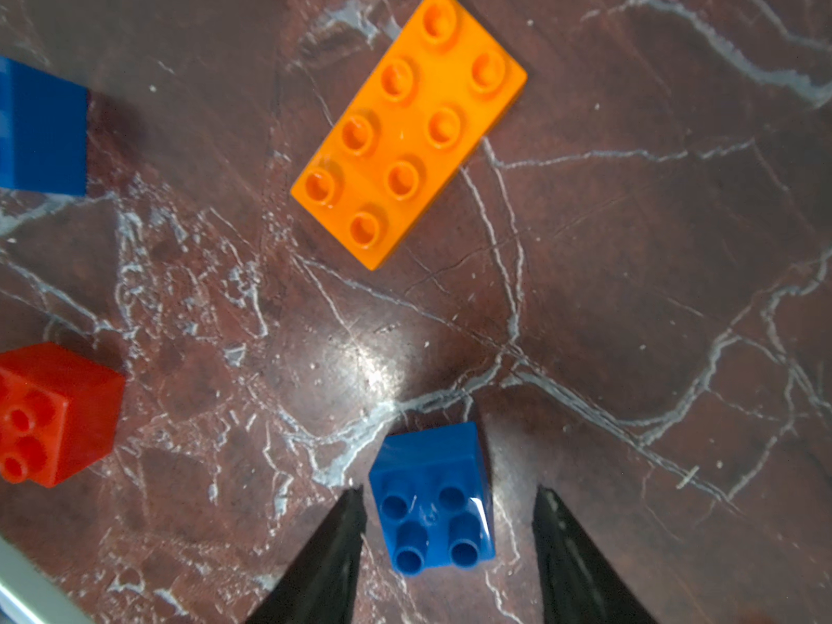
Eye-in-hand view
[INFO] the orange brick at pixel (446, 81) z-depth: 91 mm
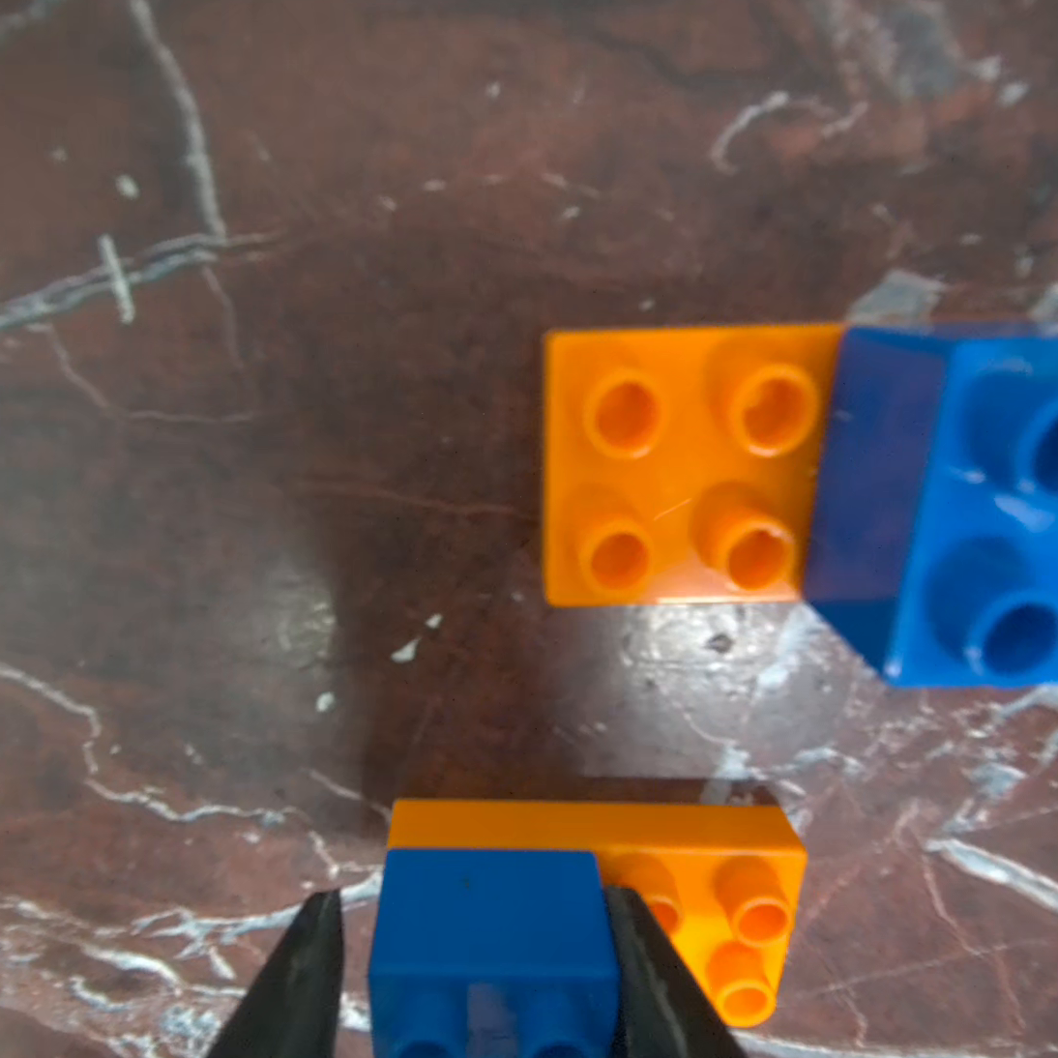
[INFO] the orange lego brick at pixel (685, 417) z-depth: 74 mm
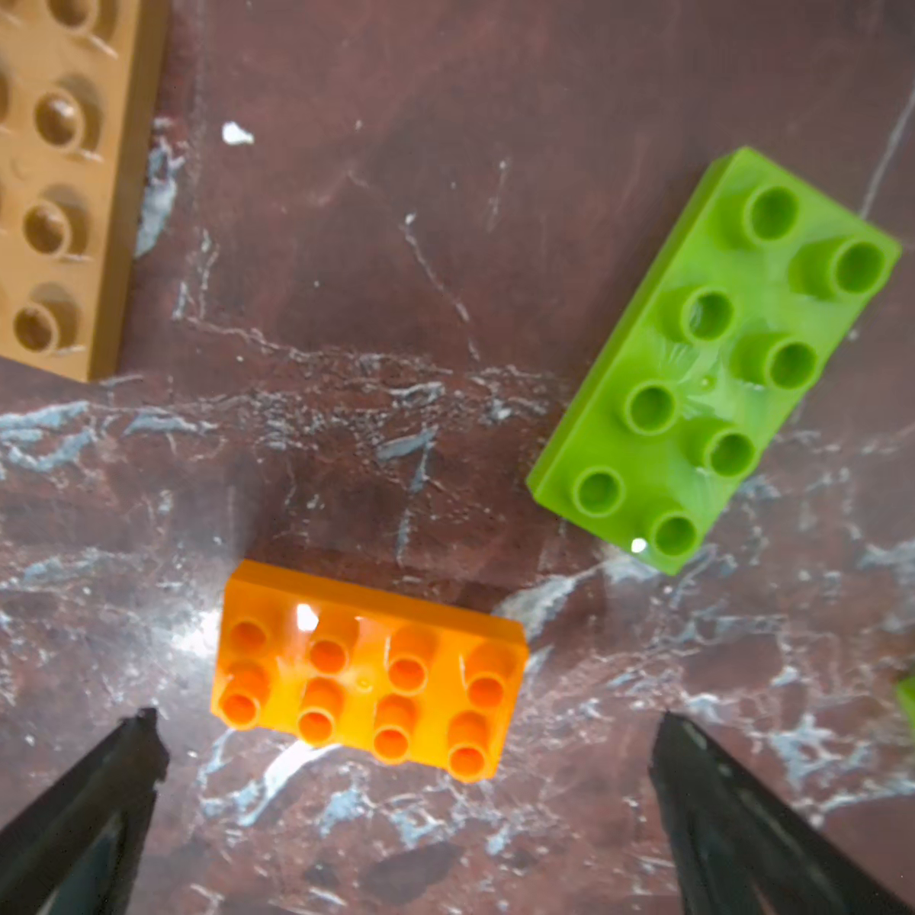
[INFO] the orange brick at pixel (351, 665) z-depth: 99 mm
